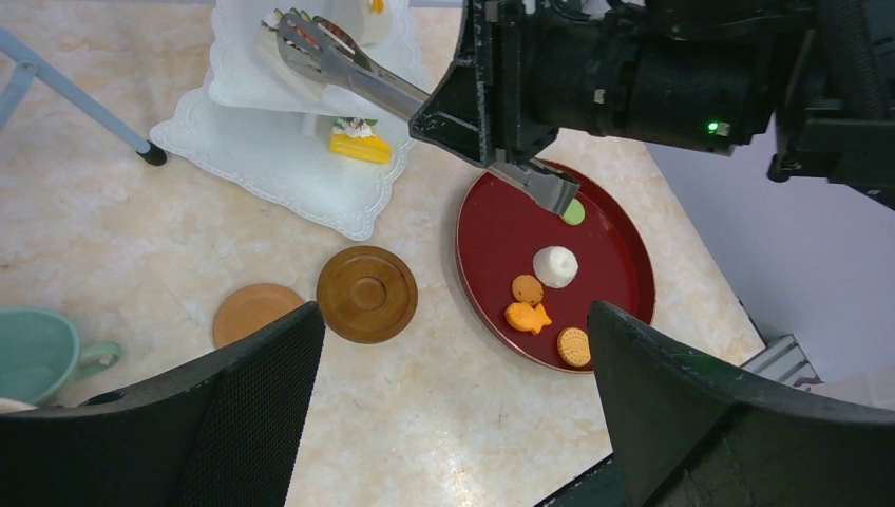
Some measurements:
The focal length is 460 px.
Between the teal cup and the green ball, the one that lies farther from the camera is the green ball.
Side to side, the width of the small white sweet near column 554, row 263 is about 58mm.
